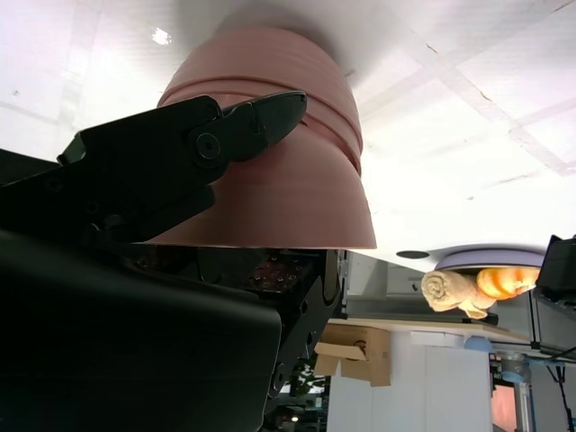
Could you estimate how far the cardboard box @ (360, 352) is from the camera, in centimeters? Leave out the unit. 196.6
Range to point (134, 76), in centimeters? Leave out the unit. 26.4
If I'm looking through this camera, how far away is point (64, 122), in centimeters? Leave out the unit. 34.0
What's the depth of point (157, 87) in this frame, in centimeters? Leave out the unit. 27.4
